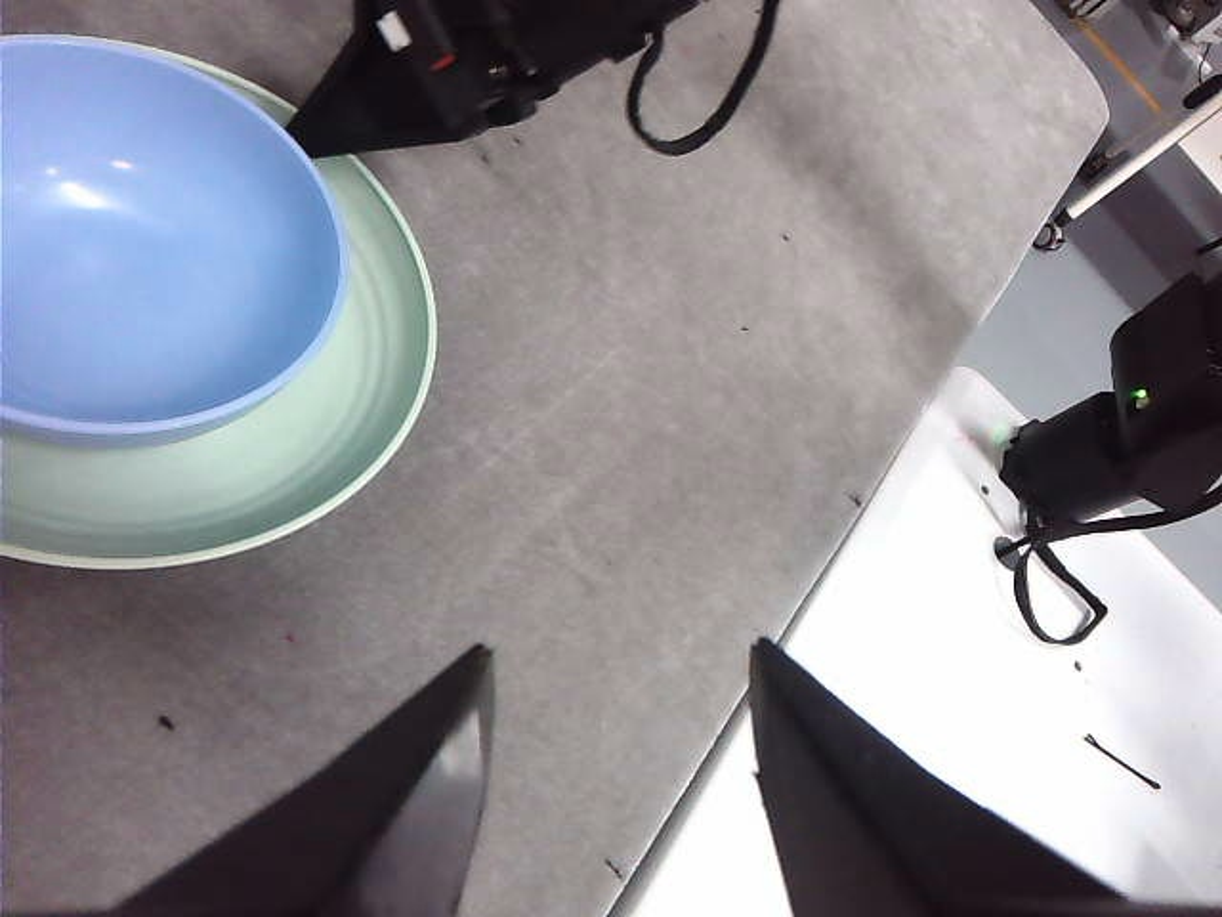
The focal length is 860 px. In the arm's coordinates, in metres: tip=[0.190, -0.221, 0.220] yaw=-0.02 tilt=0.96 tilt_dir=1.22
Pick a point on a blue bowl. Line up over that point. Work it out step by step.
Blue bowl: pixel (176, 262)
Spot straight below the gripper: (372, 836)
Error right in the picture: about -0.100 m
Error up in the picture: about 0.181 m
Picture right, in the arm's axes = (cos(yaw), sin(yaw)) = (cos(-0.02), sin(-0.02)) = (1.000, -0.020)
Picture up, in the arm's axes = (-sin(yaw), cos(yaw)) = (0.020, 1.000)
Move = error right * picture right + error up * picture up = -0.100 * (1.000, -0.020) + 0.181 * (0.020, 1.000) = (-0.096, 0.183) m
Target = tip + move = (0.190, -0.221) + (-0.096, 0.183) = (0.094, -0.038) m
Distance to move = sqrt((-0.096)^2 + 0.183^2) = 0.207 m
Lined up already (within 0.02 m)? 0.207 >= 0.02, so no
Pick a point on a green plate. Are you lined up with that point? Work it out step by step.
Green plate: pixel (222, 491)
Spot straight below the gripper: (372, 836)
Error right in the picture: about -0.067 m
Error up in the picture: about 0.099 m
Picture right, in the arm's axes = (cos(yaw), sin(yaw)) = (cos(-0.02), sin(-0.02)) = (1.000, -0.020)
Picture up, in the arm's axes = (-sin(yaw), cos(yaw)) = (0.020, 1.000)
Move = error right * picture right + error up * picture up = -0.067 * (1.000, -0.020) + 0.099 * (0.020, 1.000) = (-0.065, 0.100) m
Target = tip + move = (0.190, -0.221) + (-0.065, 0.100) = (0.125, -0.121) m
Distance to move = sqrt((-0.065)^2 + 0.100^2) = 0.119 m
Lined up (within 0.02 m)? 0.119 >= 0.02, so no
